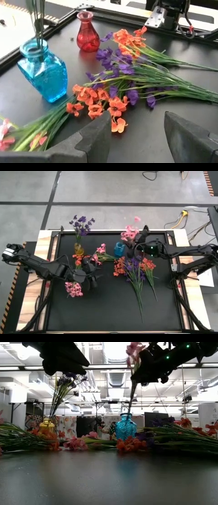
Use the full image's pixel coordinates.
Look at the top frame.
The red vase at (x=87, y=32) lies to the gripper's left.
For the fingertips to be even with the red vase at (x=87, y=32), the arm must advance 38.3 cm.
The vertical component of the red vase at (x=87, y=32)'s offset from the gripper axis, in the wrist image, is 5.4 cm up.
